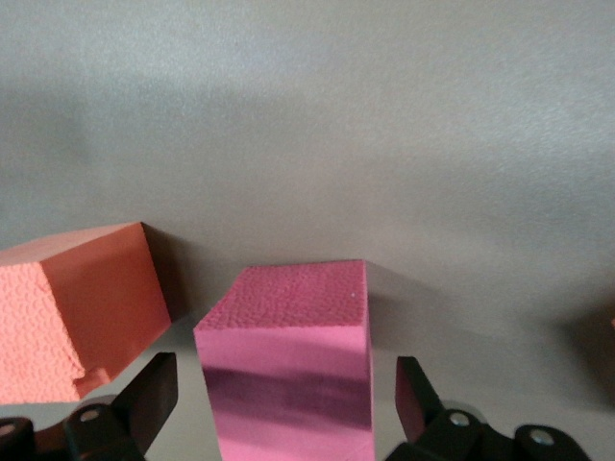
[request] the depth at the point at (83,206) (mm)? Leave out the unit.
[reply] 193
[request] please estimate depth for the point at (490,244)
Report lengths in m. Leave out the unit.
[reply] 0.165
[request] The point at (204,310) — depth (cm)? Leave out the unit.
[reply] 19.9
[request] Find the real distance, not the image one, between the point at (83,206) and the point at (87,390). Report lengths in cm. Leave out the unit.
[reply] 9.4
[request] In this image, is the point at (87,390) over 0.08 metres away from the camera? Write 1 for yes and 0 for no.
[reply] 1
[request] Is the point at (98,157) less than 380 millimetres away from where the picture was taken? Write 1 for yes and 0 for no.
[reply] 1
